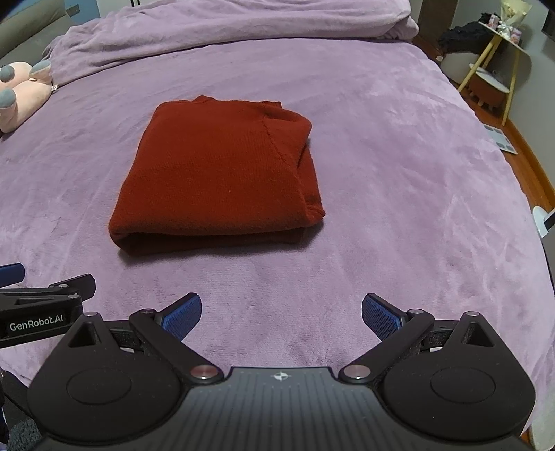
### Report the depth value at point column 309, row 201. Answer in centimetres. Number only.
24.6

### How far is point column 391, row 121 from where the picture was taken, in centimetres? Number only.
37.3

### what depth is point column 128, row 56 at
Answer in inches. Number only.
22.7

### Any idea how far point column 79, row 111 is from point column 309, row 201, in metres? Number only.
0.644

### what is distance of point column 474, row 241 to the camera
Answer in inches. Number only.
9.8

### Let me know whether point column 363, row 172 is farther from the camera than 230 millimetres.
yes

